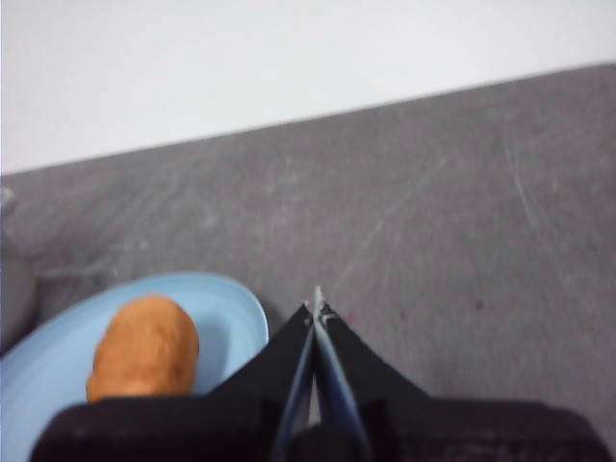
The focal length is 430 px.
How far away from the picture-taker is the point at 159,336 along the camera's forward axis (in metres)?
0.254

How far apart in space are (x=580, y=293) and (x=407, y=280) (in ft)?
0.377

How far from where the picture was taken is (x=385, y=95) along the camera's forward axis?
0.743 m

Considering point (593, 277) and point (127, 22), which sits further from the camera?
point (127, 22)

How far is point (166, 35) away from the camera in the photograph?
71.1 cm

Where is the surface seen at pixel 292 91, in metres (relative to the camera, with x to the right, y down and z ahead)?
(-0.041, -0.238, 0.750)

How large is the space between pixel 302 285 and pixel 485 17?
564 mm

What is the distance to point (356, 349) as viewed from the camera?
0.098 meters

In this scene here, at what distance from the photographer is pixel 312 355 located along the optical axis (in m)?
0.112

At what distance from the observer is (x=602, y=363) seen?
9.66 inches

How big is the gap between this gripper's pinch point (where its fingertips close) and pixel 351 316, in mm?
187

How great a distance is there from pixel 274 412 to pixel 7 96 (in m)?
0.918

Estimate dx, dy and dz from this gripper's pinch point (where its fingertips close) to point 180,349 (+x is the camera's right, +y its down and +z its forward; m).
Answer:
(-0.080, 0.046, 0.125)

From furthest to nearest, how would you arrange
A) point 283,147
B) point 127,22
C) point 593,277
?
point 127,22, point 283,147, point 593,277

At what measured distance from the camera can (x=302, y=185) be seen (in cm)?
52.4

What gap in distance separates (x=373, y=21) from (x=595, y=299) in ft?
1.828

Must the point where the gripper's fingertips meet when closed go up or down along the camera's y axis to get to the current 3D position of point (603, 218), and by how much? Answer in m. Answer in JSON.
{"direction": "up", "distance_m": 0.035}

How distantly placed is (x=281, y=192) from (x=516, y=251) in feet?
0.899

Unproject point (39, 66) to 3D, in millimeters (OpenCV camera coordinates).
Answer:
(-469, -277, 739)

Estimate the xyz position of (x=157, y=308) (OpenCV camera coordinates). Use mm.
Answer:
(-100, 50, 274)

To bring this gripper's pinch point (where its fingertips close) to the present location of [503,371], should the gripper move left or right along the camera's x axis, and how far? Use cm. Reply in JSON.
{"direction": "right", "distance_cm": 10.9}

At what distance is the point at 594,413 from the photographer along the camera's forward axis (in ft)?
0.729

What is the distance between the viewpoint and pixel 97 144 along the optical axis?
0.807 meters

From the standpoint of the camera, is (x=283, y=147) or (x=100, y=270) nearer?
(x=100, y=270)

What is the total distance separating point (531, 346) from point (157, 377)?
0.714 ft

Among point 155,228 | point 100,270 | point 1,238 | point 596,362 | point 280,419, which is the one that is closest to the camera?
point 280,419
